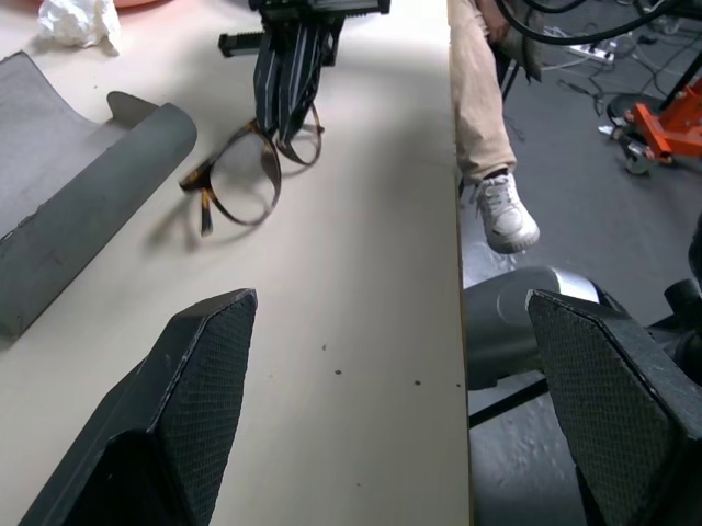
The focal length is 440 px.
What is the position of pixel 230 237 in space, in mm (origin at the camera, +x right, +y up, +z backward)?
(-65, 14, -233)

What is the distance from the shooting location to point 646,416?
0.205 ft

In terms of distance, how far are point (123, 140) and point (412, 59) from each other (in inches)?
10.72

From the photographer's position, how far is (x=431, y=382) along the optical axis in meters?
0.190

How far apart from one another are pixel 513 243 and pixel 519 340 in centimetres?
57.2

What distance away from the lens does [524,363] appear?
0.402m

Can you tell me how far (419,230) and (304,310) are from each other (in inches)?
3.40

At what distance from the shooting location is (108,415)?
0.060 meters

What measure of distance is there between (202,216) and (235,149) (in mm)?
58

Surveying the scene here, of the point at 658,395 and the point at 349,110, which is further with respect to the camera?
the point at 349,110

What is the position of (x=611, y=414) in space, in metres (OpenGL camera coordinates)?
(0.043, -0.025, -0.070)

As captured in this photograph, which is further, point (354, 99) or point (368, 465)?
point (354, 99)

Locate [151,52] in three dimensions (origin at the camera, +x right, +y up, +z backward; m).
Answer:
(-0.164, 0.174, -0.351)

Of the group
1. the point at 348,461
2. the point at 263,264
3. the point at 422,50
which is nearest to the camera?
the point at 348,461

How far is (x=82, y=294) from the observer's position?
20.2 centimetres

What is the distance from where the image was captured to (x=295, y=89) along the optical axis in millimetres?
242

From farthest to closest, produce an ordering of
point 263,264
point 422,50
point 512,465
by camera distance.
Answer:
point 512,465 → point 422,50 → point 263,264

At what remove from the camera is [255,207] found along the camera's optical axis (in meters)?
0.249

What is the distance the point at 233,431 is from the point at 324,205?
18.4cm

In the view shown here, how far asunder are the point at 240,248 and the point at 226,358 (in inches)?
6.01

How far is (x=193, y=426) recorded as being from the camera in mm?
67

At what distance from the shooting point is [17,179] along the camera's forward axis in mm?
244

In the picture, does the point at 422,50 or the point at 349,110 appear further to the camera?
the point at 422,50
